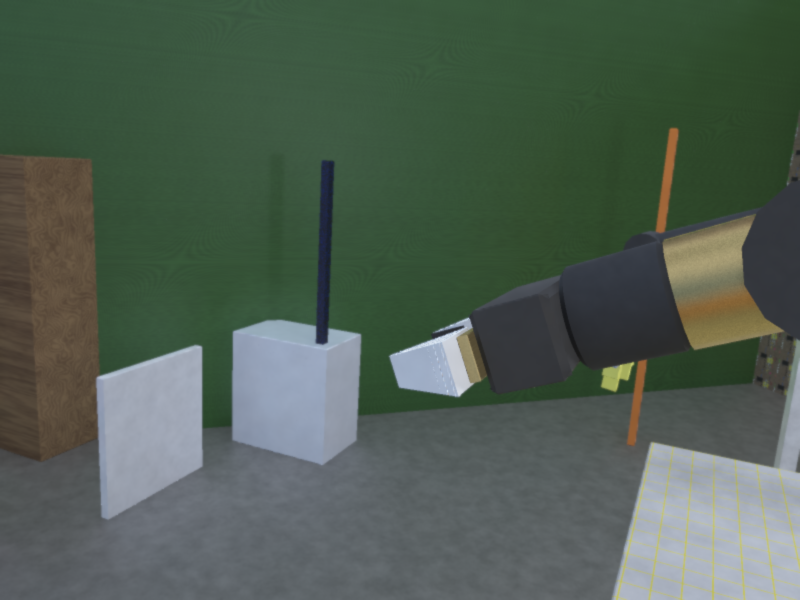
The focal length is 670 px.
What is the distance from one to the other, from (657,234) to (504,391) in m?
0.800

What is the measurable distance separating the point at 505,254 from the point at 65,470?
87.34 inches

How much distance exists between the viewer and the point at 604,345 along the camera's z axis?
12.45 inches

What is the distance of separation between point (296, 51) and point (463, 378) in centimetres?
284.3

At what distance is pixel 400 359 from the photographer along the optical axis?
348mm

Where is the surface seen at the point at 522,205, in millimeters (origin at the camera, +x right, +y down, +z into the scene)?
(624, -482, 3433)

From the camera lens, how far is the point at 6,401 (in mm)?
2719

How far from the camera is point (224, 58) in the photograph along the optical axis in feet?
9.195

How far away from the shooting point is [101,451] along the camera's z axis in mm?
2267

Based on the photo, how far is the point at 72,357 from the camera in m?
2.761

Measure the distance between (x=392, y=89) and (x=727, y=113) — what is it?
1.981 m

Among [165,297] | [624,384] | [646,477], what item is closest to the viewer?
[646,477]

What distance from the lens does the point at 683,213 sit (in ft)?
12.457

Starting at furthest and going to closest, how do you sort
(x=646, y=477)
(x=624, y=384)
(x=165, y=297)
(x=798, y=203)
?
(x=624, y=384), (x=165, y=297), (x=646, y=477), (x=798, y=203)

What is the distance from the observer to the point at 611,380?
1070 millimetres

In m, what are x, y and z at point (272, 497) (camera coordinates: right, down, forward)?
(-0.479, 0.741, 2.528)

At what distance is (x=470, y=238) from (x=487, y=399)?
0.883 meters

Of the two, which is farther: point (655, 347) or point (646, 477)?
point (646, 477)

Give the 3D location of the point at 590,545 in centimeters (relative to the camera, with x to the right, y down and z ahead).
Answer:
(65.9, 84.9, 232.9)

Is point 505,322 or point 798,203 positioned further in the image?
point 505,322

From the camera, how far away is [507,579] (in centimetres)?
211.2

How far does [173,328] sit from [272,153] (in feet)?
2.901

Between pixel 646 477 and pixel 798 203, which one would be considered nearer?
pixel 798 203
